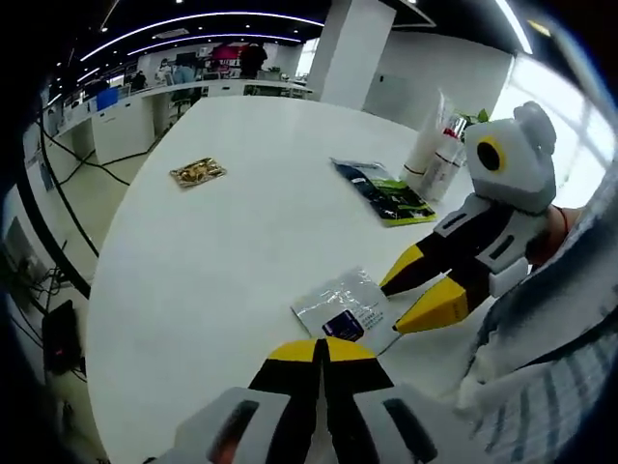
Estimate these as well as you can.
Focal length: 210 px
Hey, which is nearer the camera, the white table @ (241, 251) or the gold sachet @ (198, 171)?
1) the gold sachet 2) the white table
2
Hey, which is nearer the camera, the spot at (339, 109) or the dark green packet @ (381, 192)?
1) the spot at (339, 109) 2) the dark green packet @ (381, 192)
2
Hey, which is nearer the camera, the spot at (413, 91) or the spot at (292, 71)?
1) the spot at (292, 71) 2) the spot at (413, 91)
2
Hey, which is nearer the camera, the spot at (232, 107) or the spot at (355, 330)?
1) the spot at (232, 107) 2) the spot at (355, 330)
2
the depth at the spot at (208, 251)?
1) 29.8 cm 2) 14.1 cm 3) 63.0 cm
2
